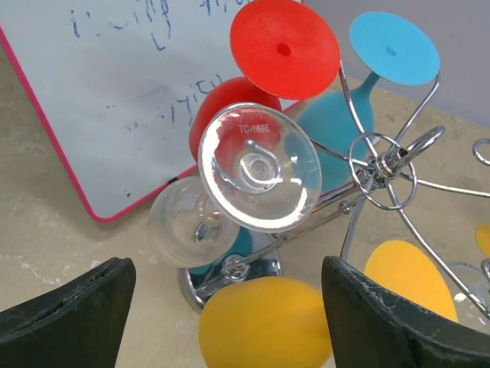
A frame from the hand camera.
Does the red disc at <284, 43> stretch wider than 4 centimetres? yes
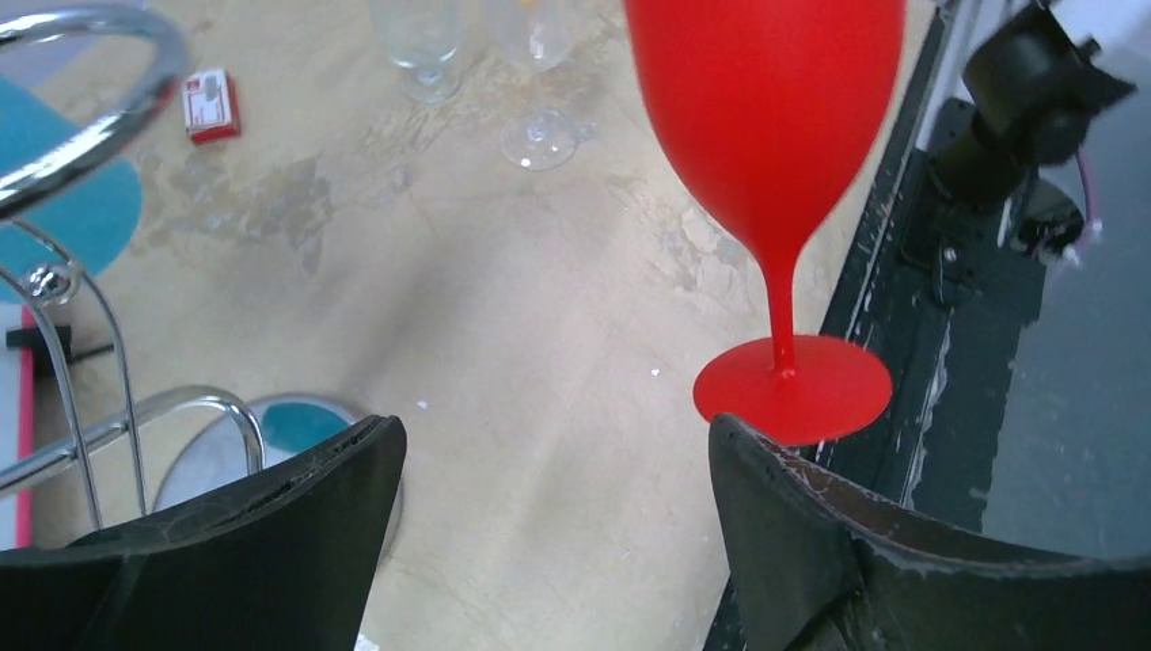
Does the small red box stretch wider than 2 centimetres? yes
